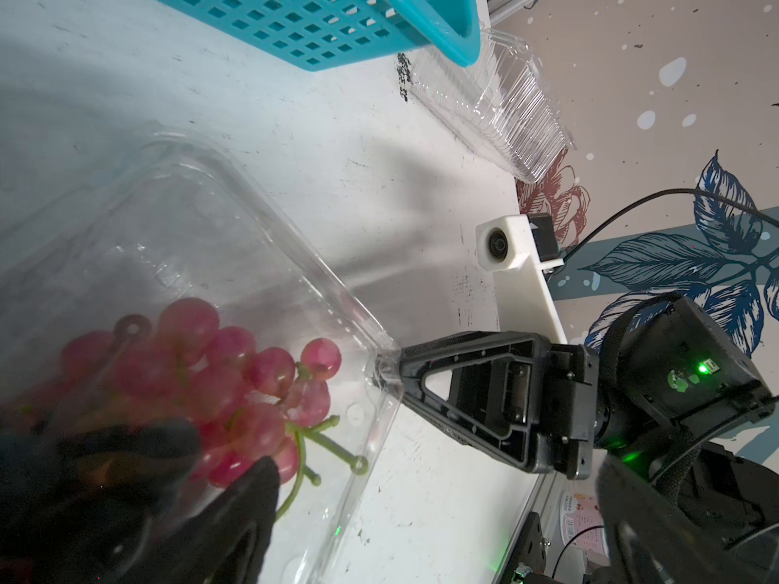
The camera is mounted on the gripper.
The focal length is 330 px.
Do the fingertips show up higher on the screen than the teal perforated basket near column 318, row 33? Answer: no
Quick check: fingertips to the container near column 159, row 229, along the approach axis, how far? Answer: 7.3 cm
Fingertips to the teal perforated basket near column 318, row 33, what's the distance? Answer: 19.4 cm
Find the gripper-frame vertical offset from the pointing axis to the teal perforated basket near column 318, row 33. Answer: up: 12.0 cm
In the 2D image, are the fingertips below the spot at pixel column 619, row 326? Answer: yes
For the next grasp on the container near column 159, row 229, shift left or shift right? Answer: left
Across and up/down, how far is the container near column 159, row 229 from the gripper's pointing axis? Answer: left: 11.8 cm / up: 4.5 cm
